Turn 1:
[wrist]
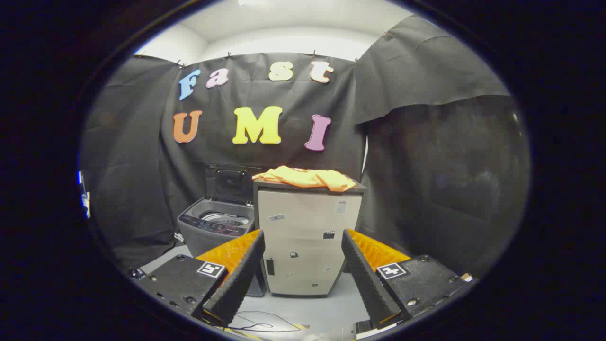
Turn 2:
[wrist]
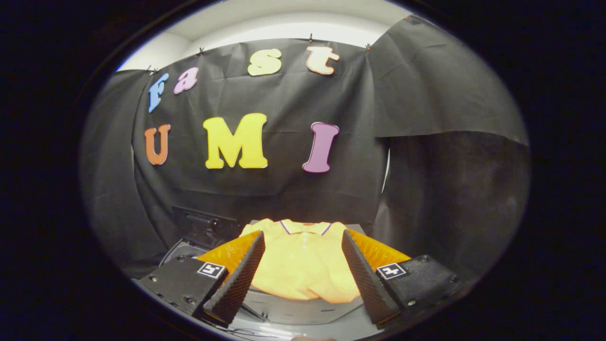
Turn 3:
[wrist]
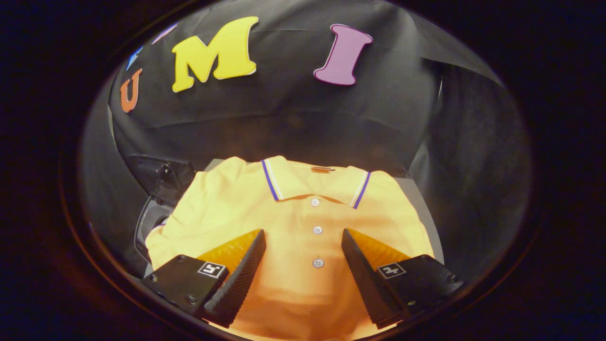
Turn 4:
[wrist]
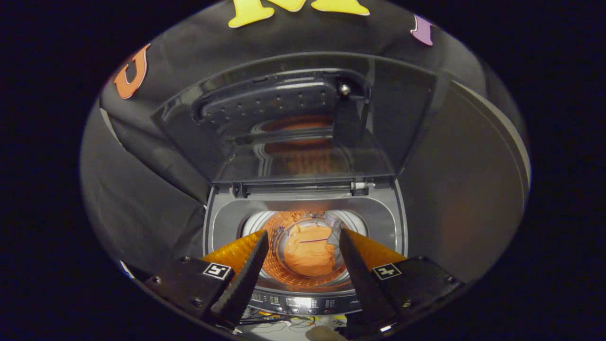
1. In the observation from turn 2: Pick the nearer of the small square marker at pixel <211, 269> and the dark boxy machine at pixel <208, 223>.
Should be the small square marker.
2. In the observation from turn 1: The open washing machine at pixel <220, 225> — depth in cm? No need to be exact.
Roughly 57 cm from the viewpoint.
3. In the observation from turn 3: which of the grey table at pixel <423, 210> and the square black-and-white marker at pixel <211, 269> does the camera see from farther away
The grey table is the farther one.
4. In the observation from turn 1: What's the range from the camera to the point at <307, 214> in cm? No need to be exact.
The point at <307, 214> sits about 53 cm away.
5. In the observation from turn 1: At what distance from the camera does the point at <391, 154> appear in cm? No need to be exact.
Looks like 83 cm.
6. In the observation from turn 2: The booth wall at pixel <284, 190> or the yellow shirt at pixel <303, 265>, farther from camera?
The booth wall is further away.
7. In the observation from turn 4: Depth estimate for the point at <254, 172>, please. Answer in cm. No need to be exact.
Its depth is about 21 cm.
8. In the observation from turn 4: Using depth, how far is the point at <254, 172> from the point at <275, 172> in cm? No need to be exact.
Somewhere around 3 cm.
